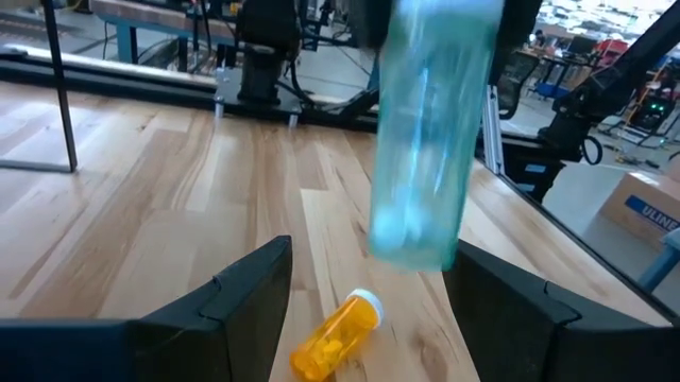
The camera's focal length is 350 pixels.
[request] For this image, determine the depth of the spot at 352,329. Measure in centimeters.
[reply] The camera is 21 cm from the spot at 352,329.
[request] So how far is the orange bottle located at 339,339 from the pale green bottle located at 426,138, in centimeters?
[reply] I get 16 cm.
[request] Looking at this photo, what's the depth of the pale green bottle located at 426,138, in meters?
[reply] Somewhere near 0.08 m.
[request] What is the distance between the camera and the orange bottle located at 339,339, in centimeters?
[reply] Roughly 20 cm from the viewpoint.
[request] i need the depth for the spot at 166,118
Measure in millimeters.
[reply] Roughly 451 mm.
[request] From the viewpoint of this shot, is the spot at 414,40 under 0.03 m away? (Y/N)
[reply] N.
